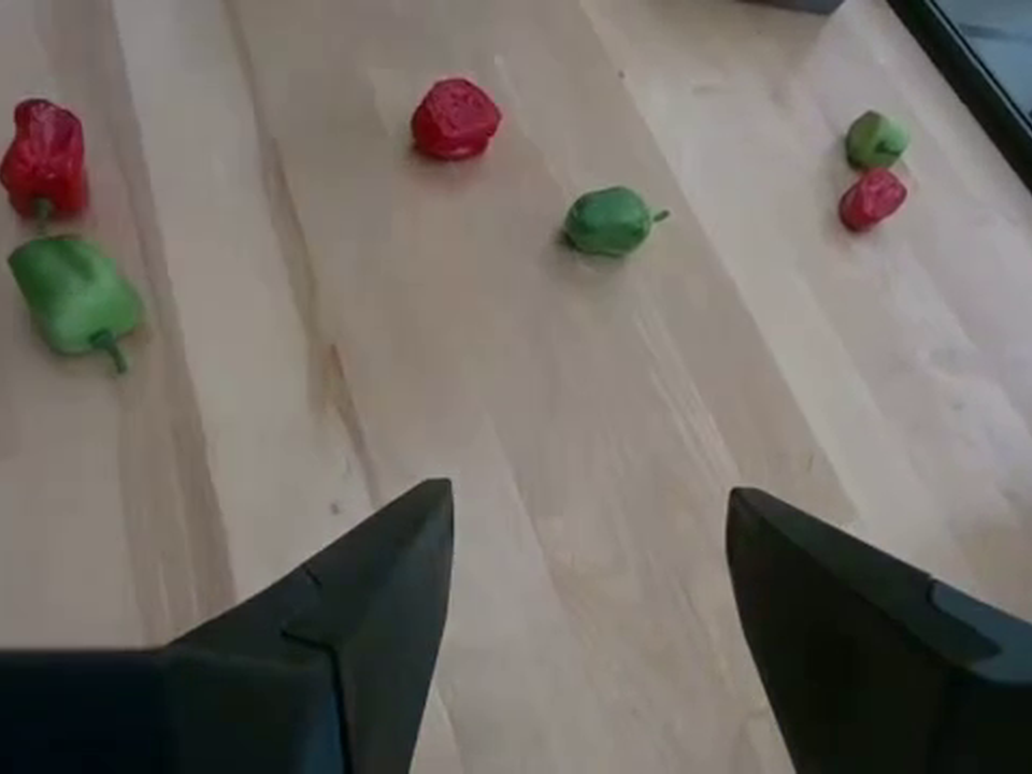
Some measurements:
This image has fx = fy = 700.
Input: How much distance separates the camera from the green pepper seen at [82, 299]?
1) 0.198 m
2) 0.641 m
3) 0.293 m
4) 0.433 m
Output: 1
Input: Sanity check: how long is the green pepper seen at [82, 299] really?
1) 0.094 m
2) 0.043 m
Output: 2
